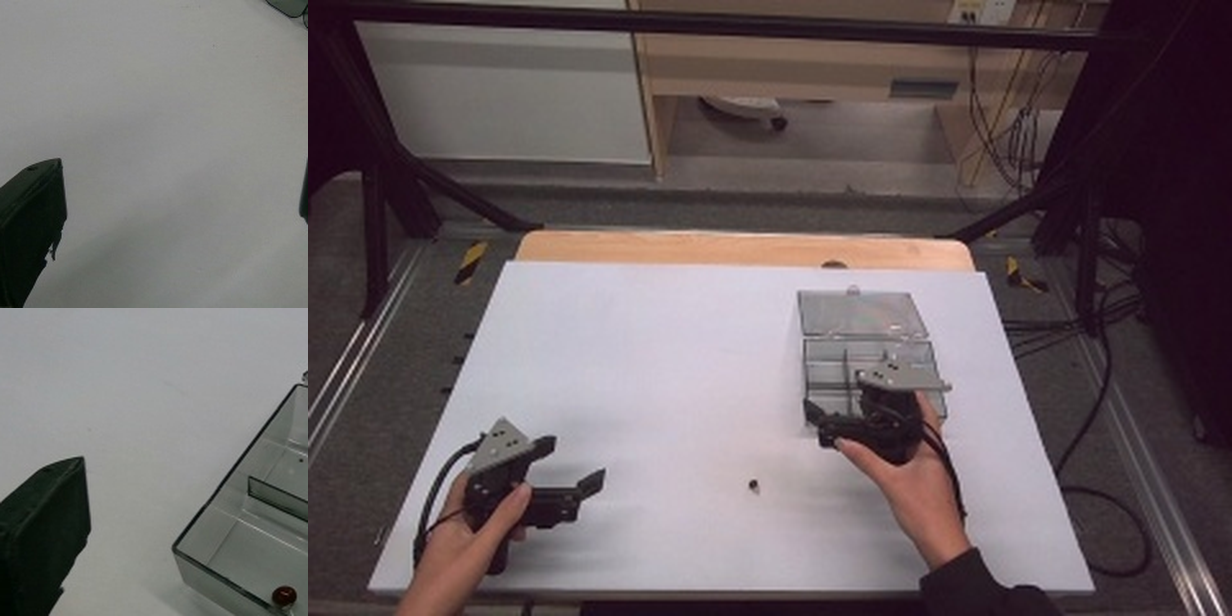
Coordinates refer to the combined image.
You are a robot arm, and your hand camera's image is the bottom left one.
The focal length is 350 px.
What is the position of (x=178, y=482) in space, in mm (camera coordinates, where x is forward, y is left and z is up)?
(218, -16, -12)

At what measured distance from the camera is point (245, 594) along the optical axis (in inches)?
4.82

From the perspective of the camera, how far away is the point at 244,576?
0.553 feet

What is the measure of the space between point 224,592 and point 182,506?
0.244 feet

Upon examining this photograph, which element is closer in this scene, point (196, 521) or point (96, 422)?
point (196, 521)

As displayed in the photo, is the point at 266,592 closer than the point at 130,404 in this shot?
Yes

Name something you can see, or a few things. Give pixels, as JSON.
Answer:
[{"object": "clear divided box", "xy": [237, 500]}]

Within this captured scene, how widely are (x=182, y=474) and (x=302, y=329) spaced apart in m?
0.194

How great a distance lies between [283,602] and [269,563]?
21 millimetres

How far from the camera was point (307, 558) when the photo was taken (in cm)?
16.7

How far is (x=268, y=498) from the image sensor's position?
180 mm

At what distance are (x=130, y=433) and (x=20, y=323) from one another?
0.246m

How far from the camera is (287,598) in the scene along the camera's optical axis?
15.3 centimetres

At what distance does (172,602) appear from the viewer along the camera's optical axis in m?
0.170

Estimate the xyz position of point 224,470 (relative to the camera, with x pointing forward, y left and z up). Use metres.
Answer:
(0.217, -0.044, -0.006)

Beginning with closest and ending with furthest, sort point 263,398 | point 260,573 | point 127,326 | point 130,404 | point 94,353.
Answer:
point 260,573, point 263,398, point 130,404, point 94,353, point 127,326

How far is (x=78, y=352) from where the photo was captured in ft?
1.135

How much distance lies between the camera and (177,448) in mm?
237
